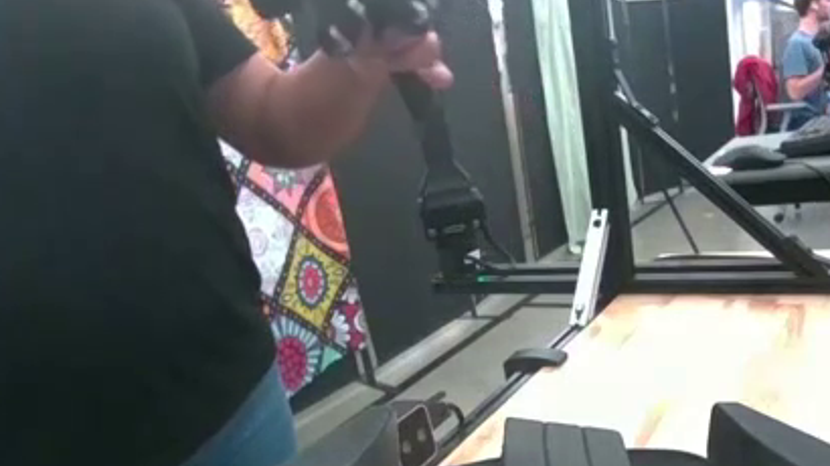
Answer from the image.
To push the black shirt at <57, 333> out of the shot without it ever being centred, should the camera turn left or right?
=> right
Suppose the black shirt at <57, 333> gets bumped rightward in the photo. Does that move it toward the centre?
=> yes
